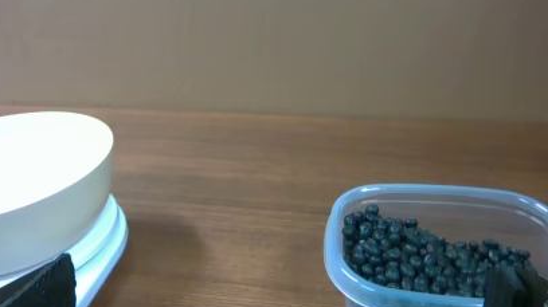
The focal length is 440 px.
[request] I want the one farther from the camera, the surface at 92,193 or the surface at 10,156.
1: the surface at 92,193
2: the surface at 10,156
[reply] 2
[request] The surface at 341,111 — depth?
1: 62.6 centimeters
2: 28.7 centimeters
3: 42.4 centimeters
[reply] 1
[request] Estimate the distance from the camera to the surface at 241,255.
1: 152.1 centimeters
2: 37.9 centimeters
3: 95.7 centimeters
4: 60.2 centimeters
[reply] 2
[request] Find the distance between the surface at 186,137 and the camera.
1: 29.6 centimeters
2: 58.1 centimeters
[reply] 2
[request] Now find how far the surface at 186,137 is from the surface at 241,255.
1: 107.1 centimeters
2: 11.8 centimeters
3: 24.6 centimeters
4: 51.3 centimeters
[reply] 3
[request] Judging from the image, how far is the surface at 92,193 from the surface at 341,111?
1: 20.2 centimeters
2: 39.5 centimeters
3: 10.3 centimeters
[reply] 2
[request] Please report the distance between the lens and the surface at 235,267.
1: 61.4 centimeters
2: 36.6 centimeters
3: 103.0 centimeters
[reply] 2
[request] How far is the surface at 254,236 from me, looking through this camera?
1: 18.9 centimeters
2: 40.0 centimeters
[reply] 2
